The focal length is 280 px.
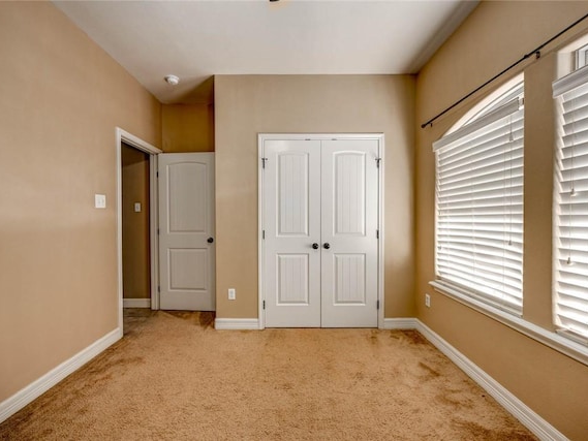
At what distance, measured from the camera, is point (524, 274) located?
1.65 metres

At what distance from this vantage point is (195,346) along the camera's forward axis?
2.59 meters

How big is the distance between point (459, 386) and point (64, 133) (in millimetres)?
3363

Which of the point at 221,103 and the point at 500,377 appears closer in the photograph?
the point at 500,377

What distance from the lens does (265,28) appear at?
224 cm

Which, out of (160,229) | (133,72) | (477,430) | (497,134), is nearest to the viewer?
(477,430)

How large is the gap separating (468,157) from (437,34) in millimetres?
1089

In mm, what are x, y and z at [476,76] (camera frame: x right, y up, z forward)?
(1299, 1023, 2062)

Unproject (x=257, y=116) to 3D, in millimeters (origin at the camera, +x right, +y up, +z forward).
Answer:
(-382, 1091, 2961)

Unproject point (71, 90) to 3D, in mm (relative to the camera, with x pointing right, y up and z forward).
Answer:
(-1708, 999, 2134)

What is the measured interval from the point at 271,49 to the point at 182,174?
1819 millimetres

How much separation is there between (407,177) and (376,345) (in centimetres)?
170

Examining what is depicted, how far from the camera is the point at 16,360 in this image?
1681 mm

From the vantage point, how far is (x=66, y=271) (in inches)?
81.5

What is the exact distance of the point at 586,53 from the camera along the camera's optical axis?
141 centimetres

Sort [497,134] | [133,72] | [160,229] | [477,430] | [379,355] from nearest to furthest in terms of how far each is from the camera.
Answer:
[477,430] < [497,134] < [379,355] < [133,72] < [160,229]

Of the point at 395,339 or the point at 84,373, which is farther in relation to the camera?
the point at 395,339

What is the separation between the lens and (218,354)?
7.98 ft

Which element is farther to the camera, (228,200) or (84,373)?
(228,200)

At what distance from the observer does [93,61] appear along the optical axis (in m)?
2.37

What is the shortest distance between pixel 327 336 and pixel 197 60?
2.94 m

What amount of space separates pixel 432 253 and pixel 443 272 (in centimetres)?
22

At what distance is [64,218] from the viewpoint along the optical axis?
2058 millimetres
